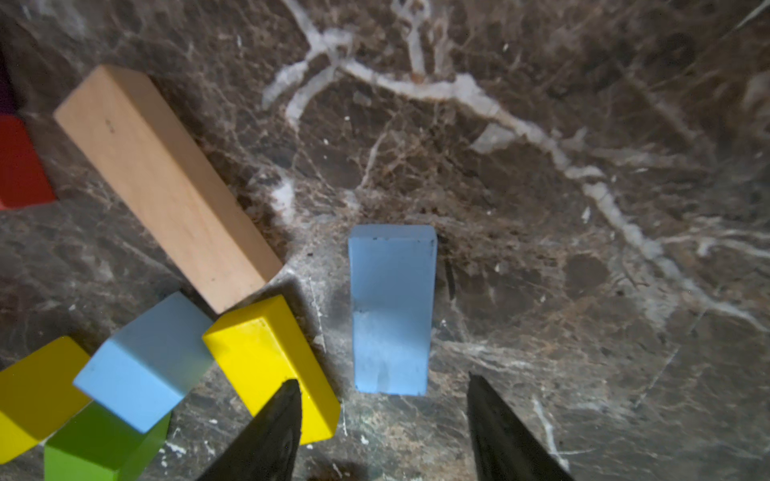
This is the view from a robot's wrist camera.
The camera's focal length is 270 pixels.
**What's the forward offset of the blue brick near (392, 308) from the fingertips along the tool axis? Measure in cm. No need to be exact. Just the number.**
1

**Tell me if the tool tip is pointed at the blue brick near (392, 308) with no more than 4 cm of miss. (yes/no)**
yes

